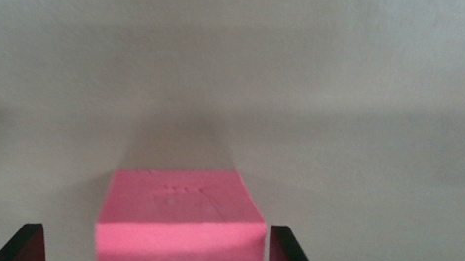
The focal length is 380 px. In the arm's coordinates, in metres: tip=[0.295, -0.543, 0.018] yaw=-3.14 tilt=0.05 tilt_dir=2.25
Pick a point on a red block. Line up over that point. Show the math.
Red block: pixel (180, 251)
Going straight down, the gripper lands at: (156, 247)
Error right in the image: about 0.009 m
Error up in the image: about 0.014 m
Image right, in the arm's axes = (cos(yaw), sin(yaw)) = (cos(-3.14), sin(-3.14)) = (-1.000, -0.002)
Image up, in the arm's axes = (-sin(yaw), cos(yaw)) = (0.002, -1.000)
Move = error right * image right + error up * image up = 0.009 * (-1.000, -0.002) + 0.014 * (0.002, -1.000) = (-0.009, -0.014) m
New position = tip + move = (0.295, -0.543) + (-0.009, -0.014) = (0.286, -0.557) m
Distance to move = sqrt((-0.009)^2 + (-0.014)^2) = 0.017 m
Already lined up (within 0.02 m)? 0.017 < 0.02, so yes
